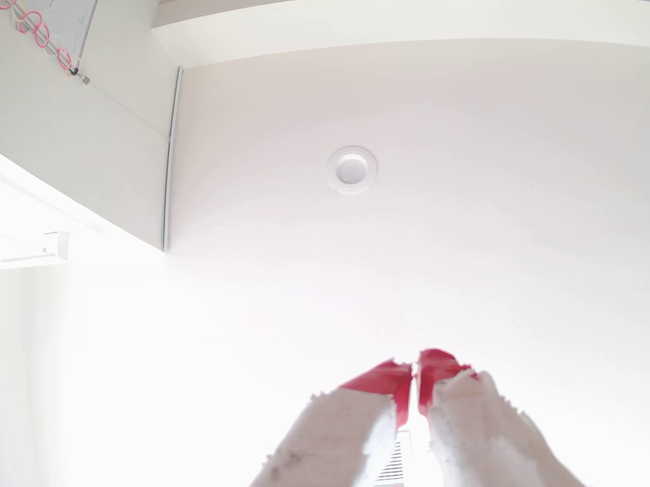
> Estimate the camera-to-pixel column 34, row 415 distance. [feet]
Approximately 4.5 feet.
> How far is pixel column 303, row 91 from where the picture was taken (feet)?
Approximately 4.7 feet.
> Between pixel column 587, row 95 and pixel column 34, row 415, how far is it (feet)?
Approximately 6.0 feet.
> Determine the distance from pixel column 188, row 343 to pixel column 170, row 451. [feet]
Approximately 0.9 feet.
